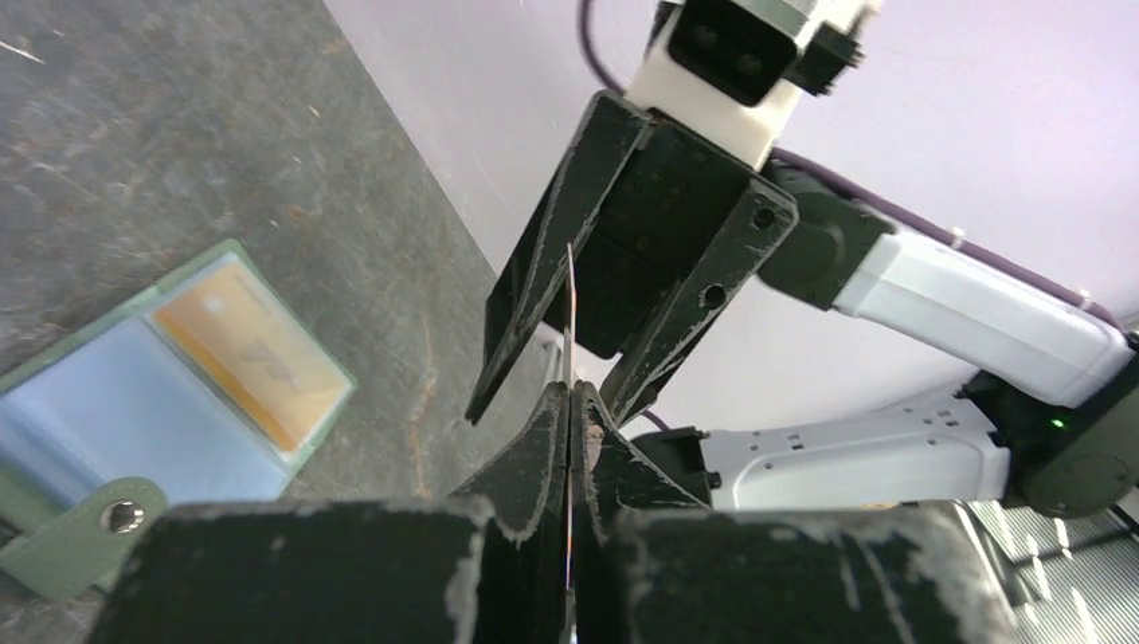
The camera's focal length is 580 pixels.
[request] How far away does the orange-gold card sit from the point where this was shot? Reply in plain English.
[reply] I'd estimate 271 mm.
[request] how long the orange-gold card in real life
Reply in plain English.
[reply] It comes to about 88 mm.
